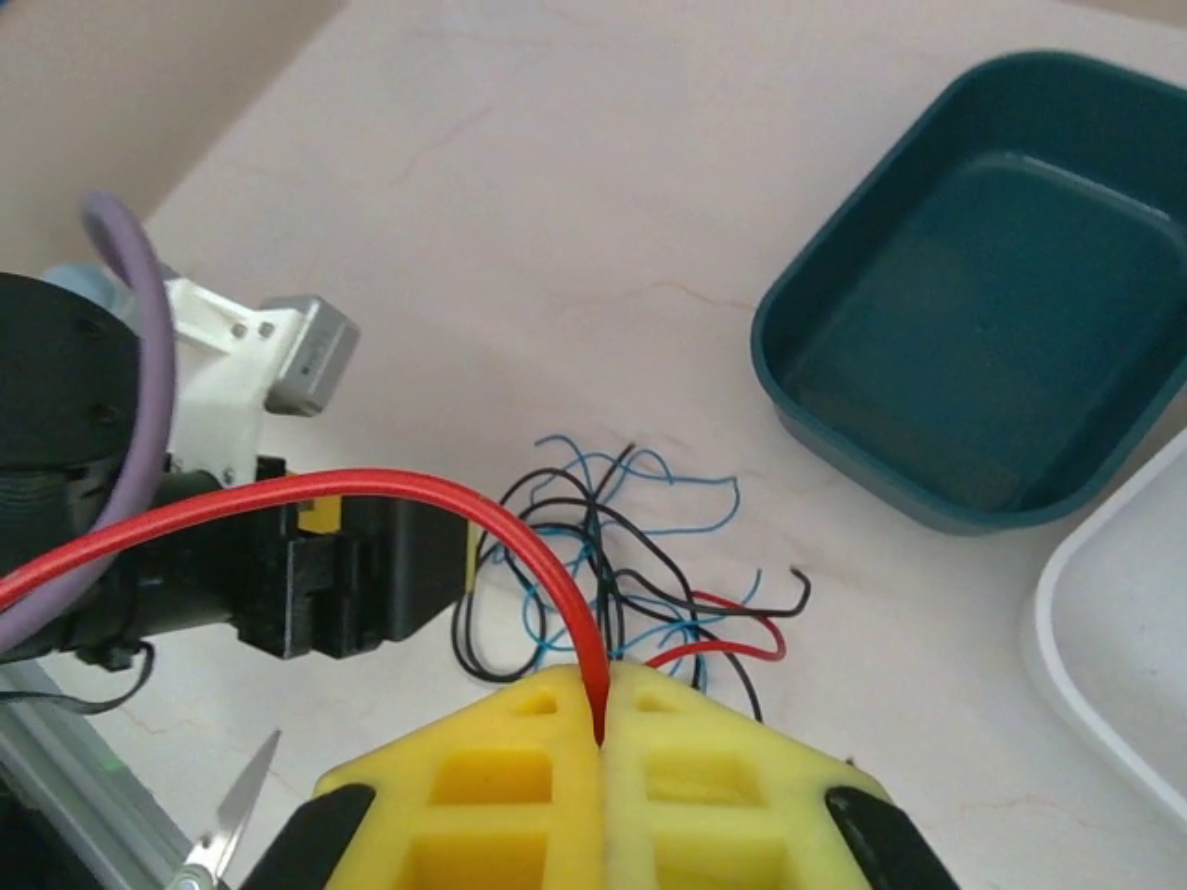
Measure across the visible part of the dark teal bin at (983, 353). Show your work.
Physical size ~ 16.8 cm
Opposite edges: (878, 167), (1162, 410)
Apparent size = sqrt((1162 - 878)**2 + (410 - 167)**2) = 374 px
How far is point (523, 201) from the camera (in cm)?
49.6
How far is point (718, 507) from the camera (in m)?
0.388
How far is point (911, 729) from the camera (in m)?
0.330
